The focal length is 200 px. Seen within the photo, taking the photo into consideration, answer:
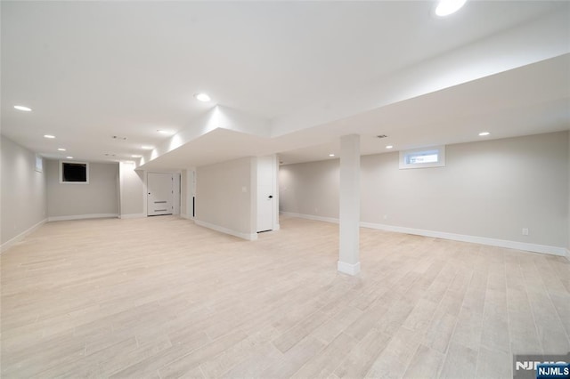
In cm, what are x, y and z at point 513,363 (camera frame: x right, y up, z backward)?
(175, -133, -155)

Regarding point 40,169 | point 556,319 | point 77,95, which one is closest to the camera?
point 556,319

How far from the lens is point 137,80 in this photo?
83.8 inches

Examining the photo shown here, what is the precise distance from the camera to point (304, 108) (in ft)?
9.20

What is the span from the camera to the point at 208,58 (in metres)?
1.76

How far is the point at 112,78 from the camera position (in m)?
2.09

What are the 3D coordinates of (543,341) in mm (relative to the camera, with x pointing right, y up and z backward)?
(2255, -1323, -1765)

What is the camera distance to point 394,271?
3172mm

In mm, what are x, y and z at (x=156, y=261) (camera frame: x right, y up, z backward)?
(-2305, -1284, -3627)

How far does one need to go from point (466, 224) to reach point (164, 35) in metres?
6.51

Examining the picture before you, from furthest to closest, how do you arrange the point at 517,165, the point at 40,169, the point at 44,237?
the point at 40,169
the point at 44,237
the point at 517,165

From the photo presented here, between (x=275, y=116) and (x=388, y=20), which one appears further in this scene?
(x=275, y=116)

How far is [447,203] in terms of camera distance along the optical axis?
511 cm

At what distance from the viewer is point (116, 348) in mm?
1665

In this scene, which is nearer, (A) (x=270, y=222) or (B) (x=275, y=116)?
(B) (x=275, y=116)

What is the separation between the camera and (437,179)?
5.27 meters

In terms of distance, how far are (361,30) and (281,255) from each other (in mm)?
3537

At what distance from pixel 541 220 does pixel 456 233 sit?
54.7 inches

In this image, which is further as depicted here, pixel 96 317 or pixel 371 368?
pixel 96 317

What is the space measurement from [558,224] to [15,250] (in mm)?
10774

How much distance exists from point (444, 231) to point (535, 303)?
10.2ft

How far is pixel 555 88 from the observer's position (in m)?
1.69

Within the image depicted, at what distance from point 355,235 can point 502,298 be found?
1.78m
